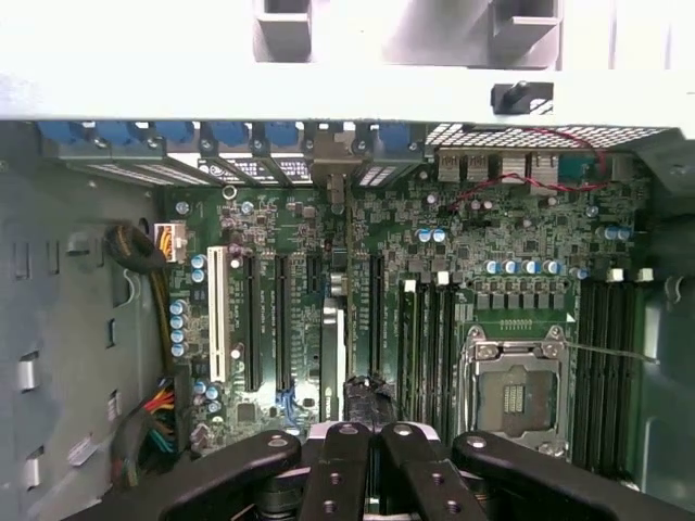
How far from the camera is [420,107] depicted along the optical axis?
0.128 meters

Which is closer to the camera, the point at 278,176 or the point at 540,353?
the point at 278,176

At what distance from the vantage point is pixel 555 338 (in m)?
0.291

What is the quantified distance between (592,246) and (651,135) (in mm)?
91

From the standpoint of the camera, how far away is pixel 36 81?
12.3 cm

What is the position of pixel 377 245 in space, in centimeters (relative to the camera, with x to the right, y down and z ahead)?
(2.0, -1.3, 28.2)

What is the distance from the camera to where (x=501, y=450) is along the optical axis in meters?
0.098

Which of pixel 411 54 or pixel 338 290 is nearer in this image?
pixel 338 290

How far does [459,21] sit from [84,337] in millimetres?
295

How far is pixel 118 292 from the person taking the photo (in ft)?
0.751

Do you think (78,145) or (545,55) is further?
(545,55)

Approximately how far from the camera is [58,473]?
0.178 metres

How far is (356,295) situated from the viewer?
28.2cm

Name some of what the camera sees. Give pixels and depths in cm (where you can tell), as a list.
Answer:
- gpu (331, 353)
- bare processor socket (518, 393): 29.1 cm

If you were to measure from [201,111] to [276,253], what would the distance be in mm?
158

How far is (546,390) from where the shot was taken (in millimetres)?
292

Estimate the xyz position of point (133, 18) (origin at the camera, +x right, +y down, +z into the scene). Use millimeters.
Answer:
(-142, -164, 281)

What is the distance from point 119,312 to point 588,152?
28.3 cm
